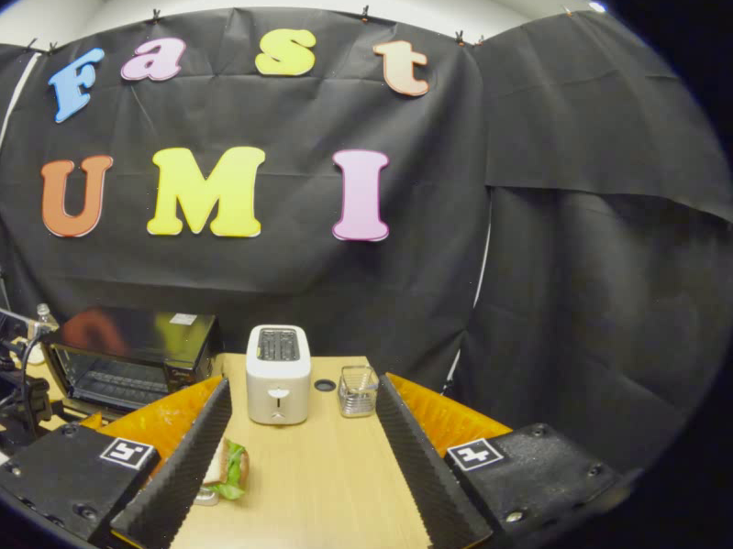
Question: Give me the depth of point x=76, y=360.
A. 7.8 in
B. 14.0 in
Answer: B

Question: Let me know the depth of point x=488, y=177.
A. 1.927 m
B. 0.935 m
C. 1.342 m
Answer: B

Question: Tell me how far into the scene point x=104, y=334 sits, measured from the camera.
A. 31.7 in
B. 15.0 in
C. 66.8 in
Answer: B

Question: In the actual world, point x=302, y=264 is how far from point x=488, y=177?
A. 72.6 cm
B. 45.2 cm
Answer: A

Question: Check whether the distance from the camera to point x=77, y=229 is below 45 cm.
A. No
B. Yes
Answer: A

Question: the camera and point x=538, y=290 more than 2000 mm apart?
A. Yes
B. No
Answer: B

